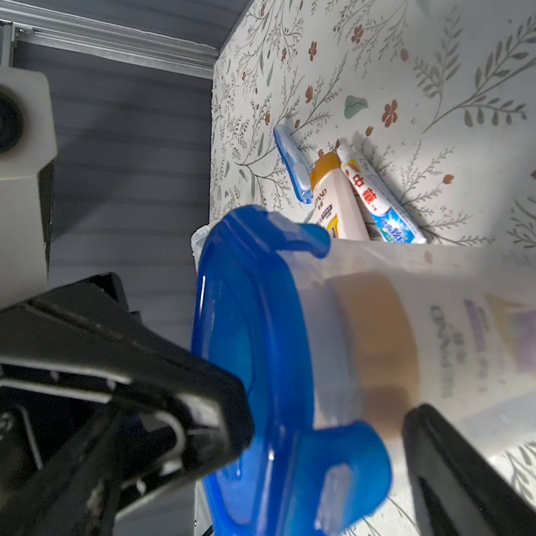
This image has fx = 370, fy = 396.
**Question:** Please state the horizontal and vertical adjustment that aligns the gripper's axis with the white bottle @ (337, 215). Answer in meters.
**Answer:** To line the gripper up with the white bottle @ (337, 215) in its own frame, it should move 0.047 m to the right and 0.035 m down.

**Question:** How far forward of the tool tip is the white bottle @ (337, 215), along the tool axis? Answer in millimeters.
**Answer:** 183 mm.

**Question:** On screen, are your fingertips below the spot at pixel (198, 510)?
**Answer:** No.

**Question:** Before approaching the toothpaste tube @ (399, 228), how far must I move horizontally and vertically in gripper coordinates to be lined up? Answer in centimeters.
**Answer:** Move the gripper 8.0 cm to the right and 2.5 cm down.

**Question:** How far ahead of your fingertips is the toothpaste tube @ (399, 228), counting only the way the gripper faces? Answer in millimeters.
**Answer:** The toothpaste tube @ (399, 228): 145 mm.

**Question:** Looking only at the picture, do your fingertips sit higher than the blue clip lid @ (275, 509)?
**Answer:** Yes.

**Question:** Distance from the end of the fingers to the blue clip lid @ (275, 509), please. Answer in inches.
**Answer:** About 0.7 in straight-line.

